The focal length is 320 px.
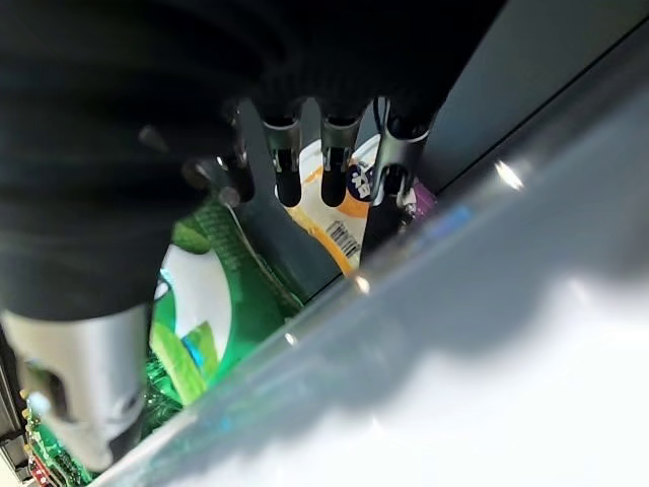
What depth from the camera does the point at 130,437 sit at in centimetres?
10.9

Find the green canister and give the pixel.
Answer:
(208,324)

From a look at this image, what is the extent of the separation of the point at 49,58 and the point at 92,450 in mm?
104

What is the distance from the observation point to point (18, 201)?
5.2 centimetres

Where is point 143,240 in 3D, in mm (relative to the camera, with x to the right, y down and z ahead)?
(-34, -4, 65)

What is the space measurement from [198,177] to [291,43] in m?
0.030

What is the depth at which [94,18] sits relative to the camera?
39 millimetres

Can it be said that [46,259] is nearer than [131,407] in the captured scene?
Yes

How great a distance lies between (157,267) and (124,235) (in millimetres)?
14

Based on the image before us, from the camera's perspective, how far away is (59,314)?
0.070 m

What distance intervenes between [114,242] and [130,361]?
0.037 metres

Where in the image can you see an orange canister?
[331,228]

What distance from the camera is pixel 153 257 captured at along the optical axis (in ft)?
0.233

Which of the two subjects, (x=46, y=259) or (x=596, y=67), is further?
(x=596, y=67)

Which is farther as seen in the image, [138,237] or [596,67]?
[596,67]

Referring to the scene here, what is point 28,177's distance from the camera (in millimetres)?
50

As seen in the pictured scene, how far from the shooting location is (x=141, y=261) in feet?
0.227

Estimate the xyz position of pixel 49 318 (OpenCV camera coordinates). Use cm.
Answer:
(-5.7, 1.3, 7.0)

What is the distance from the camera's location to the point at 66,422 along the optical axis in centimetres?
8.5
